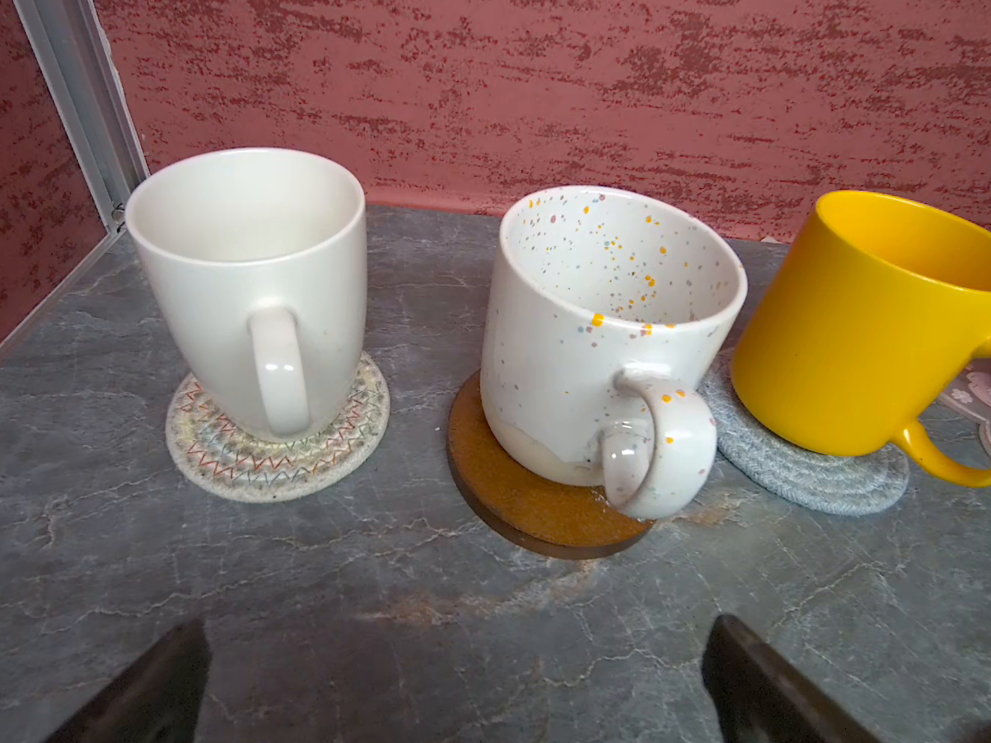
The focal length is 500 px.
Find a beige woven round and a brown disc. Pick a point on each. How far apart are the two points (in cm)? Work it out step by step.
Beige woven round: at (278, 458), depth ≈ 23.1 cm
Brown disc: at (526, 505), depth ≈ 21.7 cm
Offset across the image ≈ 11.3 cm
Depth offset = 23.1 − 21.7 = 1.4 cm
Distance = √(offset across the image² + depth offset²) = √(11.3² + 1.4²) = 11.4 cm
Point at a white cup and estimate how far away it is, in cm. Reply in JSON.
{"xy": [256, 278], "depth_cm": 15.9}
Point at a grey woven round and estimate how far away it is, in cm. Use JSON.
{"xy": [814, 473], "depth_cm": 24.8}
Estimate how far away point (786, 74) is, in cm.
36.8
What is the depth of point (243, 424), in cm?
21.7
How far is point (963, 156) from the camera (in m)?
0.402
